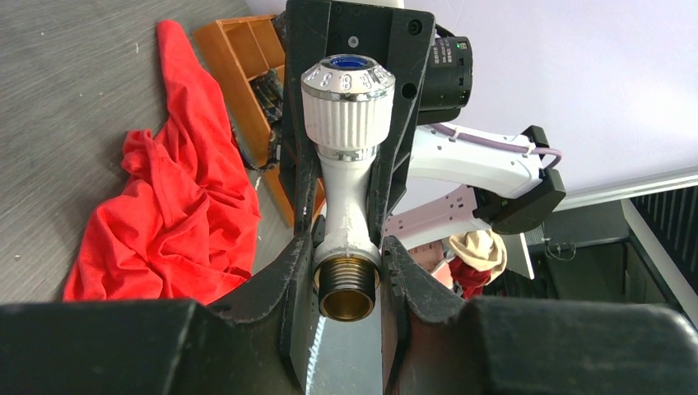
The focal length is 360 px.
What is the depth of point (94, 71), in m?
0.36
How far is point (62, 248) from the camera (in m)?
0.30
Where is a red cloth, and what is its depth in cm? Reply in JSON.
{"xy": [170, 239], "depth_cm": 35.7}
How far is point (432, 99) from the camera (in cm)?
27.8
